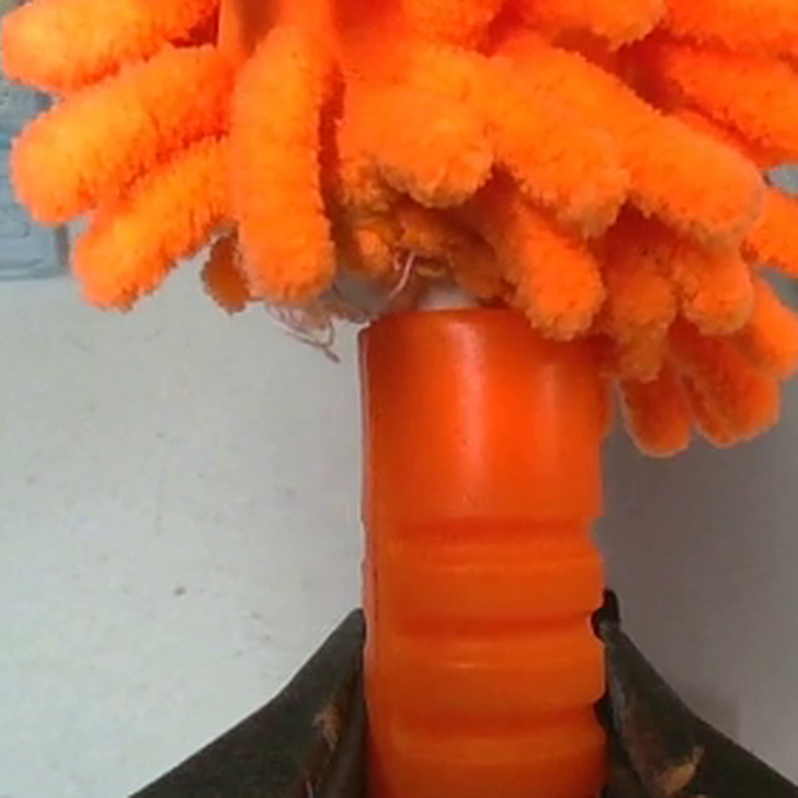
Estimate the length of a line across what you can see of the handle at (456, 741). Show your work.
Actual size ~ 2.2 cm
Opposite edges: (369, 742), (602, 740)
Apparent size = sqrt((602 - 369)**2 + (742 - 740)**2) = 233 px
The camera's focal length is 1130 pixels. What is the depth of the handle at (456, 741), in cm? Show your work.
Distance from the camera = focal length * actual size / apparent size = 1130 * 2.2 / 233 = 10.7 cm
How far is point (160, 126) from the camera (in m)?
0.09
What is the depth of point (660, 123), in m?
0.09
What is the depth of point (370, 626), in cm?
10.9
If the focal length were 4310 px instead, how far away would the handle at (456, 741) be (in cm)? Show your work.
Distance from the camera = focal length * actual size / apparent size = 4310 * 2.2 / 233 = 40.7 cm
